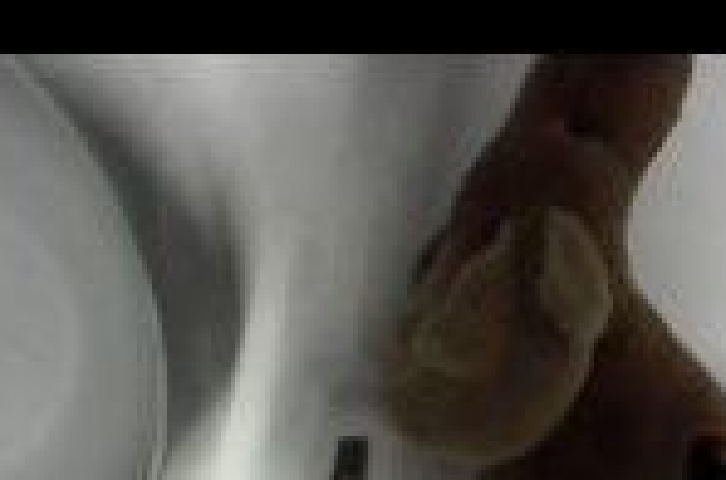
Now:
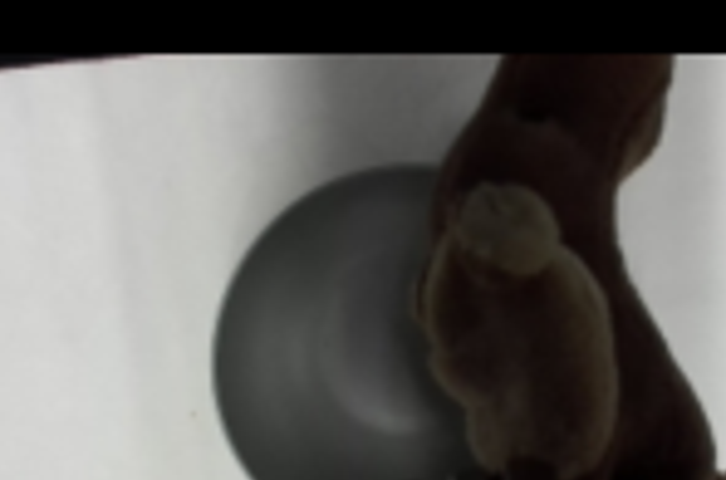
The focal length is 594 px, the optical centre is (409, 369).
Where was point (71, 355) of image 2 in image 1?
out of view
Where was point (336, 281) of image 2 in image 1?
out of view
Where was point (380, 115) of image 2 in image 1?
out of view
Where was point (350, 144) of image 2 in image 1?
out of view
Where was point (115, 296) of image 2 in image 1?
out of view
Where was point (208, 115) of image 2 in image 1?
out of view
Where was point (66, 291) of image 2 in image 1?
out of view
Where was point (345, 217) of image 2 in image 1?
out of view
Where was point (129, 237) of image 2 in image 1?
out of view
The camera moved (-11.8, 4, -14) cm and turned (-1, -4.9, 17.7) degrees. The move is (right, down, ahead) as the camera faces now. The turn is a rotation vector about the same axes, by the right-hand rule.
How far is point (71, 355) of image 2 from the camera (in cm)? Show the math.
Match in image 1: out of view, so can't triangulate
Depth ≈ 31.0 cm
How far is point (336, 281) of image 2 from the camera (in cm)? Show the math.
Match in image 1: out of view, so can't triangulate
Depth ≈ 30.8 cm
